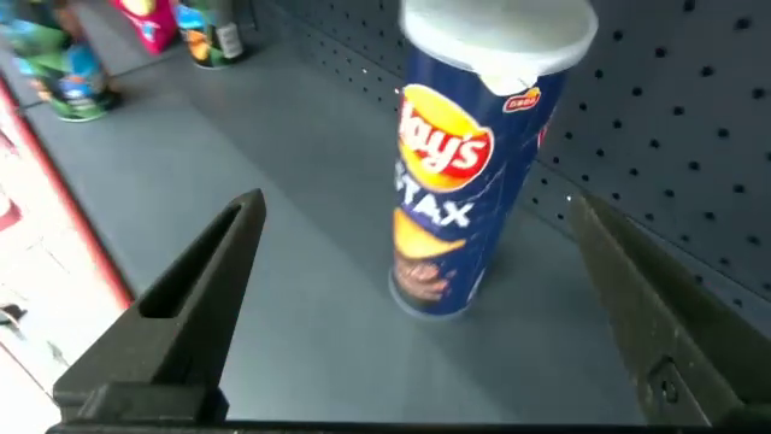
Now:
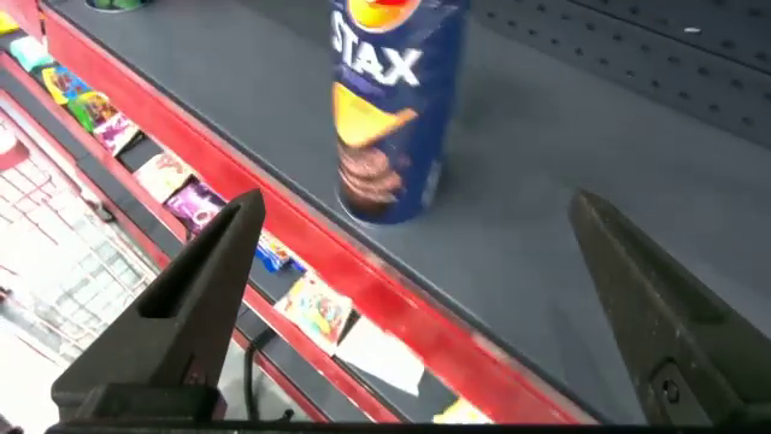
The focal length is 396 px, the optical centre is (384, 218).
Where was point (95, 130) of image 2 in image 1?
hidden
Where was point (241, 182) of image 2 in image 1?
hidden
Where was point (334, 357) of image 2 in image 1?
out of view
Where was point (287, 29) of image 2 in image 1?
[237, 146]
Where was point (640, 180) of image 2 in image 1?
[566, 383]
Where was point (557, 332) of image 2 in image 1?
out of view
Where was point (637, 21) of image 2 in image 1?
[589, 185]
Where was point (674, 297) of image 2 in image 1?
on the gripper
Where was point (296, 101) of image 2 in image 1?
hidden
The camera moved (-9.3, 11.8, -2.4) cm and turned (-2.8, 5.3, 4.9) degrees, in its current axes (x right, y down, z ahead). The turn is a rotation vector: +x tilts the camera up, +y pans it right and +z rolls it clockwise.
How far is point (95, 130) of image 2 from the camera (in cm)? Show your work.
In image 1: hidden, so can't triangulate
Depth by eye ≈ 87.1 cm
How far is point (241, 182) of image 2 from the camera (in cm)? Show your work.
In image 1: hidden, so can't triangulate
Depth by eye ≈ 30.1 cm
